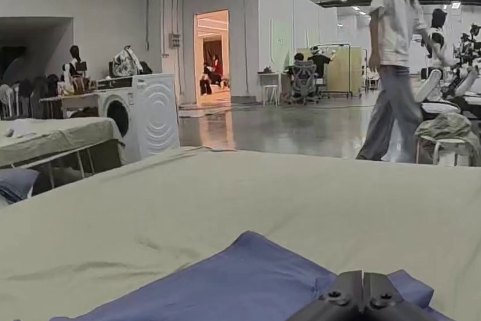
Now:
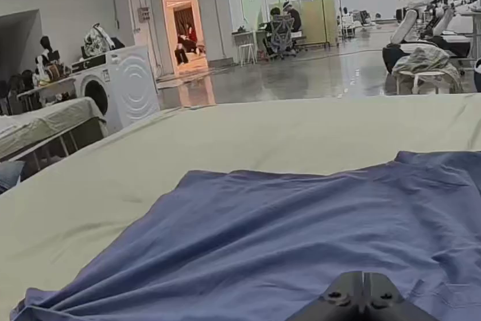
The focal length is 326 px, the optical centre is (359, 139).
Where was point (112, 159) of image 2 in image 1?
[129, 194]
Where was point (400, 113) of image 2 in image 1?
[421, 187]
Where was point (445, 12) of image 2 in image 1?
[469, 73]
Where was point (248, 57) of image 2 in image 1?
[271, 97]
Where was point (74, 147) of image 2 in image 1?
[91, 166]
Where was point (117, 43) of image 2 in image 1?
[145, 68]
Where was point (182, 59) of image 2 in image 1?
[206, 90]
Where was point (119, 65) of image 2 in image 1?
[144, 90]
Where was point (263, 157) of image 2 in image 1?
[282, 219]
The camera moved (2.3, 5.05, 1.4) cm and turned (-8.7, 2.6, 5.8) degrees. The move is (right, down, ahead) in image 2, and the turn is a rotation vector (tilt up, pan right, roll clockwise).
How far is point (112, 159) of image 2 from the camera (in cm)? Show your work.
In image 1: (129, 194)
Lens distortion: too large to triangulate
Estimated depth ≈ 81.2 cm
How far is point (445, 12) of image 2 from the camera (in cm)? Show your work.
In image 1: (469, 73)
Lens distortion: too large to triangulate
Estimated depth ≈ 488.5 cm
